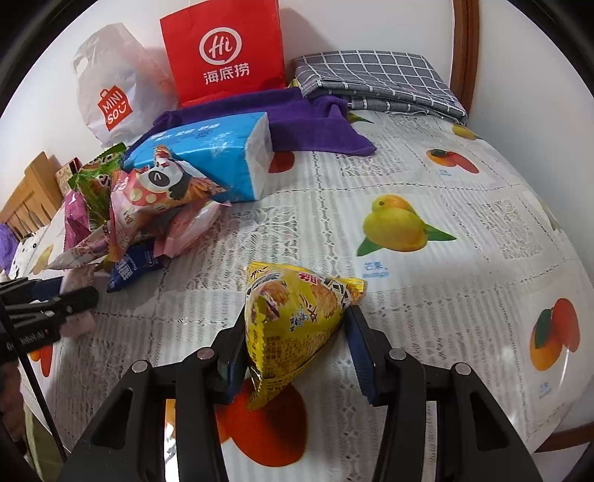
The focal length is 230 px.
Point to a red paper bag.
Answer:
(223, 52)

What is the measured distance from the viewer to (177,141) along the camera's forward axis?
17.2 centimetres

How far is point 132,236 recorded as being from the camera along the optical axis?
126 millimetres

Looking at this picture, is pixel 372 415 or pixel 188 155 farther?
pixel 188 155

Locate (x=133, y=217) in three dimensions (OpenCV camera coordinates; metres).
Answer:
(-0.108, -0.023, 0.117)

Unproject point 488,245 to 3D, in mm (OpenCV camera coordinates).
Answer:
(157, -6, 145)

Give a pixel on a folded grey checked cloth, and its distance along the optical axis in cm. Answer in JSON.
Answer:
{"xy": [374, 81], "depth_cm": 32.1}

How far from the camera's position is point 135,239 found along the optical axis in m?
0.140

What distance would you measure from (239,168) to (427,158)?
8.52 inches

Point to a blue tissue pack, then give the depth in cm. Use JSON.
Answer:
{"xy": [215, 156], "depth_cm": 16.2}

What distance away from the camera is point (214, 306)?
0.132 m

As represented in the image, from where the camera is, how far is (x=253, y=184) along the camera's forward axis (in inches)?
7.21

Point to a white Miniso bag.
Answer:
(111, 96)

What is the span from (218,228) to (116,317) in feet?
0.372

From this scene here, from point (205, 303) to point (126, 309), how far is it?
0.236 ft

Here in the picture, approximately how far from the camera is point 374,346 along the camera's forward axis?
7.7cm

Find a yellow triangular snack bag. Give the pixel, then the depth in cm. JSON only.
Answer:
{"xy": [293, 319], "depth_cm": 7.1}

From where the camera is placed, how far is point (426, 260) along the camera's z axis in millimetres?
143

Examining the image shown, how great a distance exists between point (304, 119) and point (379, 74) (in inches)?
12.30

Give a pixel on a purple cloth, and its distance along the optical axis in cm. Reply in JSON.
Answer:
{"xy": [307, 122], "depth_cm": 22.8}

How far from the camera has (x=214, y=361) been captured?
0.221ft

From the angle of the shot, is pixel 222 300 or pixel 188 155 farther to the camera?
pixel 188 155

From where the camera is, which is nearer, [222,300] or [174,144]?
[222,300]
